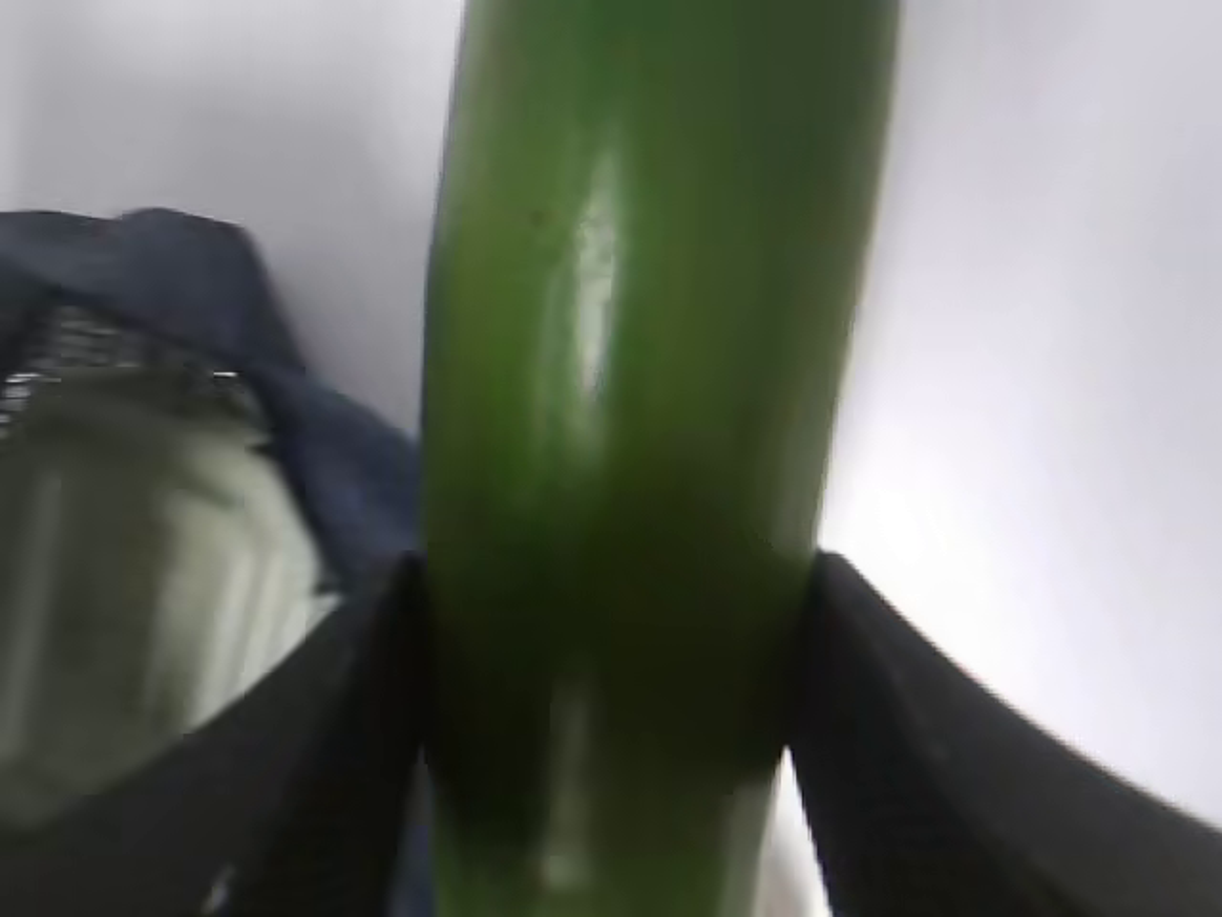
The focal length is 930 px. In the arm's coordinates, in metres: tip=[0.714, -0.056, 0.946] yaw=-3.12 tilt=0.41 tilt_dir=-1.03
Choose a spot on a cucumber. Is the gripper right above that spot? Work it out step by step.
Cucumber: pixel (640, 438)
Where the gripper would land: (606, 620)
Error right in the picture ≈ 0.008 m
Error up in the picture ≈ 0.027 m
Picture right, in the arm's axes = (cos(yaw), sin(yaw)) = (cos(-3.12), sin(-3.12)) = (-1.000, -0.022)
Picture up, in the arm's axes = (-sin(yaw), cos(yaw)) = (0.022, -1.000)
Move = error right × picture right + error up × picture up = 0.008 × (-1.000, -0.022) + 0.027 × (0.022, -1.000) = (-0.007, -0.027) m
New position = tip + move = (0.714, -0.056) + (-0.007, -0.027) = (0.707, -0.083) m
Length of the move = √((-0.007)² + (-0.027)²) = 0.028 m
Lined up (within 0.02 m)? 0.028 ≥ 0.02, so no
